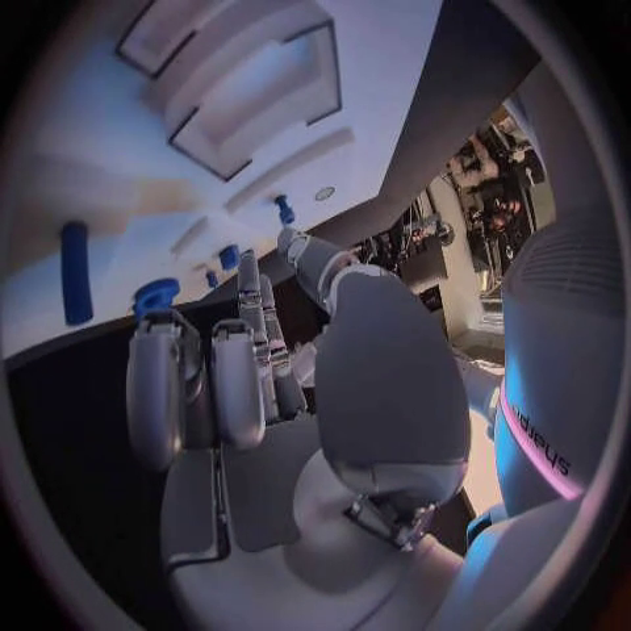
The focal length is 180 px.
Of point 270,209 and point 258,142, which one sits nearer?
point 258,142

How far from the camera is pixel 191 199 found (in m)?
0.092

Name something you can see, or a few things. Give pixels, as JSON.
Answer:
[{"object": "blue peg", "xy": [76, 272]}]

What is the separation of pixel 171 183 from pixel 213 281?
14.7 centimetres

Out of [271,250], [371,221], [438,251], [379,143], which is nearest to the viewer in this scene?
[379,143]

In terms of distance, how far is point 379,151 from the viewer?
133mm

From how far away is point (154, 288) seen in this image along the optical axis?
0.509 feet

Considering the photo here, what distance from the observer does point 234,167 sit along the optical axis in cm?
7.2

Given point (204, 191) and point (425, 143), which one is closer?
point (204, 191)

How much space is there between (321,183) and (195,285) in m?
0.228

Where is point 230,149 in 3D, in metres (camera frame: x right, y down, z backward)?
(-0.036, -0.059, -0.060)

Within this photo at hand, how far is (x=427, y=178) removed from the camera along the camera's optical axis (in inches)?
9.39

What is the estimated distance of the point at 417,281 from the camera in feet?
4.592

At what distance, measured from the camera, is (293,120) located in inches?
2.43

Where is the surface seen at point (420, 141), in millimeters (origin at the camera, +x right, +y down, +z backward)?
(114, -147, -132)

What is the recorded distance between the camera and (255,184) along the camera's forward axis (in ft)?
0.374

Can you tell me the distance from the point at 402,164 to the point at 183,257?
0.267 m

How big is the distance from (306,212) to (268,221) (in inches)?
1.92
